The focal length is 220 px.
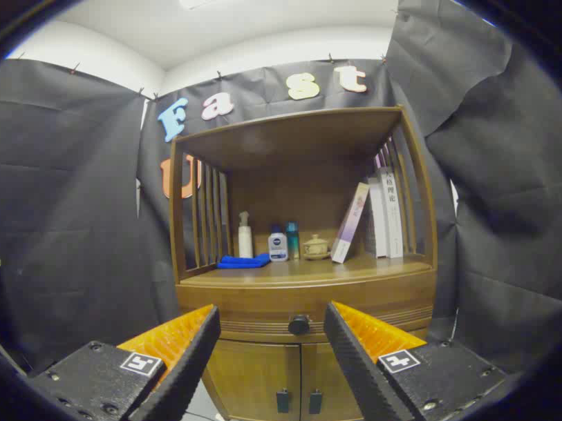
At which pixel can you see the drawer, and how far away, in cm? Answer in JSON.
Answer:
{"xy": [252, 305], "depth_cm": 38.8}

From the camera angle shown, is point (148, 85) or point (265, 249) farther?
point (148, 85)

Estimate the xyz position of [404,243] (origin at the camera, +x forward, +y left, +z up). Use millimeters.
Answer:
(512, -323, -97)

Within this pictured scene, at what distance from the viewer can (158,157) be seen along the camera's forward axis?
3.901ft

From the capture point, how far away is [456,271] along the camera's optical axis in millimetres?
797

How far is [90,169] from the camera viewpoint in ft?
2.680

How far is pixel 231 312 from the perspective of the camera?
1.286 feet

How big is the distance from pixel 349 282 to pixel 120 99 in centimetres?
172.1

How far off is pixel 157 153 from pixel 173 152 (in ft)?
2.874

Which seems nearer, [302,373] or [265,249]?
[302,373]

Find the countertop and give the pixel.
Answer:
(307,270)

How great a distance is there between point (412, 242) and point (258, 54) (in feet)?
6.578

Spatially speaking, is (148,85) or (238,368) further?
(148,85)

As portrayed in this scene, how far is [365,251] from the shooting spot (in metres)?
0.682

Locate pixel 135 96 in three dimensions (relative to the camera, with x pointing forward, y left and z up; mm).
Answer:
(1149, 1054, 981)

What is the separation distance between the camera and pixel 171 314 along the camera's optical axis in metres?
1.013

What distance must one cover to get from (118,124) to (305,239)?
135.1 cm

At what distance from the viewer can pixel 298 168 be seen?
77.4 centimetres

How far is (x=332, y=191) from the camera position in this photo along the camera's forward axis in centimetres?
74.4
